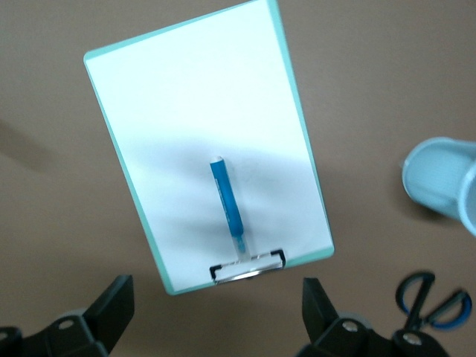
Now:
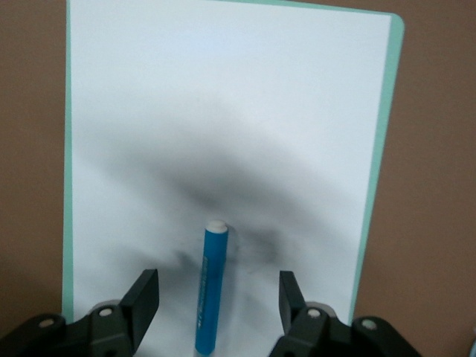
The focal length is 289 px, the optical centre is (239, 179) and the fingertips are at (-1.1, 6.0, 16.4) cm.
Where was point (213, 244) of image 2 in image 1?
[217, 169]
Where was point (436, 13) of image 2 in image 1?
out of view
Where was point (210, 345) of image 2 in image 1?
[239, 226]
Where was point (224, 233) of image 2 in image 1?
[221, 161]
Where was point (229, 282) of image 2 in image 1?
[237, 191]
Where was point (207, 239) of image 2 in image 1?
[212, 168]
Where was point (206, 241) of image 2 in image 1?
[212, 169]
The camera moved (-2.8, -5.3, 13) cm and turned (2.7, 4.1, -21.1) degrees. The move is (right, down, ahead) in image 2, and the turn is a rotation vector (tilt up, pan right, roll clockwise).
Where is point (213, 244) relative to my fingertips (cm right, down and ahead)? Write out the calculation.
Match in image 1: (217, 169)
Lens distortion: small
With the camera's turn undone = (217, 169) rotated by (-2.7, -4.1, 21.1) degrees = (199, 171)
Disparity in y = 171 - 244 = -73 px
Pixels from centre = 171 - 179 = -8 px
Depth = (focal length · move down - pixels from centre · move ahead) / disparity = (289 · (-5.3) - (-8) · 13) / (-73) = (-1531.7 - (-104)) / (-73) = -1427.7 / (-73) = 19.6 cm
Right of the camera = (x - centre x) · depth / focal length = (213 - 239) · 19.6 / 289 = -1.8 cm
Down from the camera = (y - centre y) · depth / focal length = (244 - 179) · 19.6 / 289 = 4.4 cm
From the fingertips = (right, down, depth) - fingertips = (-1.8, 4.4, 19.6) - (-1.1, 6.0, 16.4) = (-0.7, -1.6, 3.2) cm
Would the fingertips close on that exact spot? no
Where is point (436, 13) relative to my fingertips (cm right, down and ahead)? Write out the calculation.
Match in image 1: out of view, so can't triangulate
Depth by eye ≈ 18.9 cm
Right of the camera ≈ 13.0 cm
Down from the camera ≈ -11.0 cm
From the fingertips = (right, down, depth) - fingertips = (13.0, -11.0, 18.9) - (-1.1, 6.0, 16.4) = (14.1, -17.0, 2.5) cm
Would the fingertips close on that exact spot? no
